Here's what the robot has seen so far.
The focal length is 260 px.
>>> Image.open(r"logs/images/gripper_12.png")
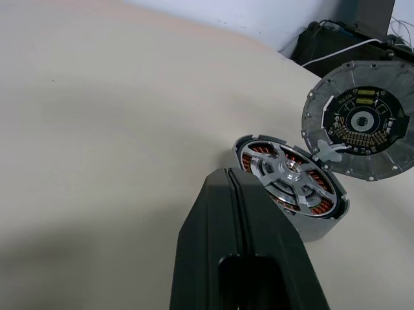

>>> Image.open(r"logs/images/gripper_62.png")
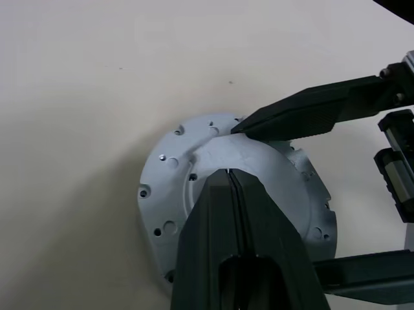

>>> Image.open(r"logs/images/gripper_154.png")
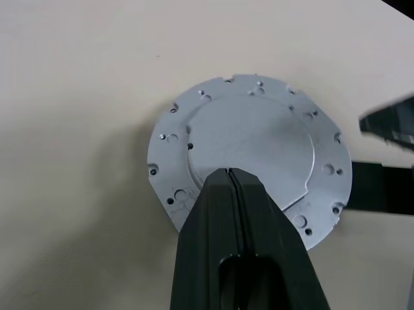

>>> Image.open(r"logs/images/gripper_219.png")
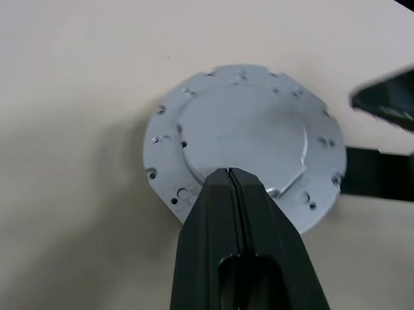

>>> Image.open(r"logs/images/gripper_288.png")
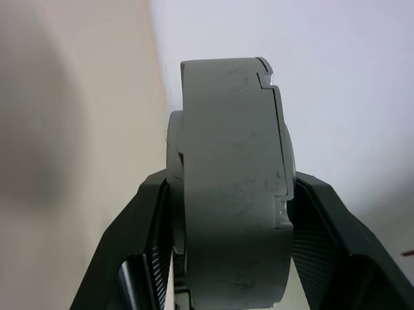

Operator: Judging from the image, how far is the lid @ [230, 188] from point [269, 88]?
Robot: 3.8 cm.
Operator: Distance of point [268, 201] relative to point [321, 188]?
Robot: 1.8 cm.
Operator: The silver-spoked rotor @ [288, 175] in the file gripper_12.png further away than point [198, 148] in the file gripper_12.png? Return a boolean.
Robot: False
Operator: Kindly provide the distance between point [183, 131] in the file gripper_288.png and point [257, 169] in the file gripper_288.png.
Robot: 2.4 cm.
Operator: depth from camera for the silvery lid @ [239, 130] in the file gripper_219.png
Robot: 11.7 cm.
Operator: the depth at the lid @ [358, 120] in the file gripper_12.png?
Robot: 19.3 cm.
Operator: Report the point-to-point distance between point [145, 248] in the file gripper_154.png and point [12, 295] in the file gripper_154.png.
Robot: 5.0 cm.
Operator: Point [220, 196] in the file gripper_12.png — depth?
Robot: 7.4 cm.
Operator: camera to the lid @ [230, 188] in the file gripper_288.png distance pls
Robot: 7.0 cm.
